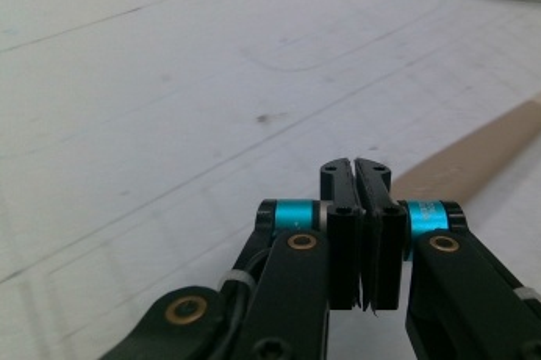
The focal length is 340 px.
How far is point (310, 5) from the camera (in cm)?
20.9
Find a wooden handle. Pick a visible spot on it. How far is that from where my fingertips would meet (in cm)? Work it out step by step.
Where the fingertips would meet: pixel (347, 194), depth ≈ 11.4 cm
Wooden handle: pixel (451, 176), depth ≈ 13.8 cm
Forward = object depth − fingertip depth = 13.8 − 11.4 = 2.4 cm
Right of the fingertips ≈ 4.4 cm
Down from the fingertips ≈ -0.6 cm
Total distance = √(forward² + right² + down²) = √(2.4² + 4.4² + (-0.6)²) = 5.0 cm
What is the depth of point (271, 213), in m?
0.086
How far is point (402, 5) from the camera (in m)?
0.213
